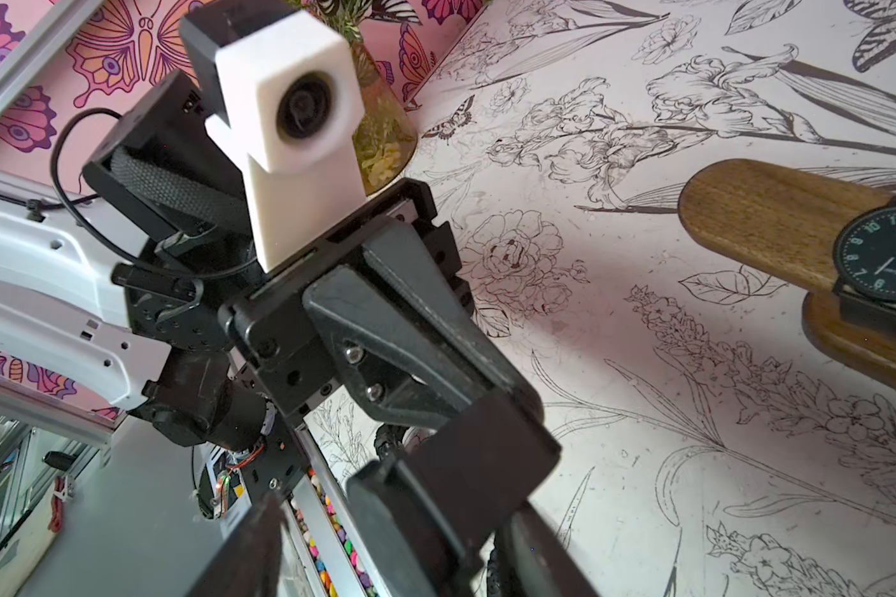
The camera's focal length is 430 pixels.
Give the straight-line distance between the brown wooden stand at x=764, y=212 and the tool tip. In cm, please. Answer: Approx. 25.3 cm.
